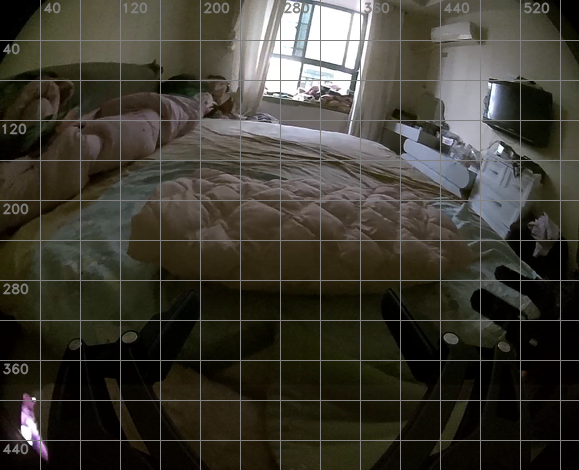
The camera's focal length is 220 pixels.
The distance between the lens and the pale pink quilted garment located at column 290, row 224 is 0.288 metres.
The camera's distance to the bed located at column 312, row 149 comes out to 1.077 metres.
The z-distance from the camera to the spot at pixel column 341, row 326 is 0.277 metres.
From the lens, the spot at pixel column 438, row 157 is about 1.687 metres away.
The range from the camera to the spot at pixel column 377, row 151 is 1.364 metres.
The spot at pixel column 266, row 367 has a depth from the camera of 0.213 metres.
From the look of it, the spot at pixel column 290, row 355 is 0.230 metres from the camera.
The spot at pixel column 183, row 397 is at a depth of 0.155 metres.
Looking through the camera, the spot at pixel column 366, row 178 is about 0.814 metres away.
